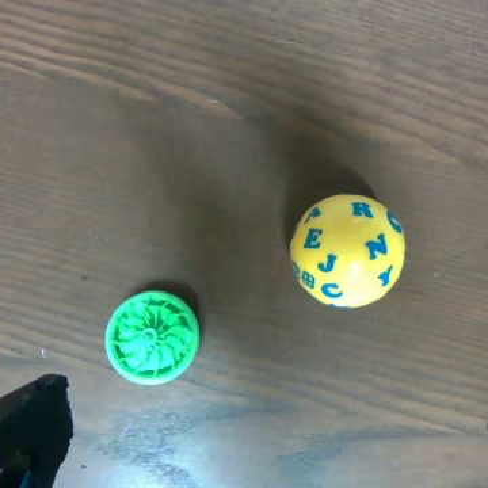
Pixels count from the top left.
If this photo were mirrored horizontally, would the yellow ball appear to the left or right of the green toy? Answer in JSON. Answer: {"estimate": "left"}
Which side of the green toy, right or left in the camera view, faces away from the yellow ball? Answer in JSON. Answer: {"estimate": "left"}
